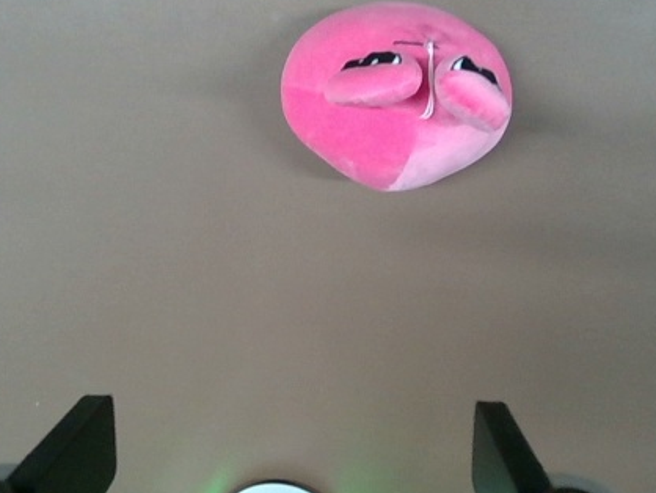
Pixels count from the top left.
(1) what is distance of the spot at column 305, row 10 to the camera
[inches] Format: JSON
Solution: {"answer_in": 20.9}
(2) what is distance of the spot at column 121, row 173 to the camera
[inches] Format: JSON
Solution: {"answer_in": 23.5}
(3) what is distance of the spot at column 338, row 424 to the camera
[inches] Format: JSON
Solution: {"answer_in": 26.8}
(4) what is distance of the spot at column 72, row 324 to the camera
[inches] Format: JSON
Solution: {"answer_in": 26.0}
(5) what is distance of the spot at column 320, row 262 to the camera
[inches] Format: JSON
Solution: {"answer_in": 24.2}
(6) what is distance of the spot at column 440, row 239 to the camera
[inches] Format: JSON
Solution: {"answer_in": 23.6}
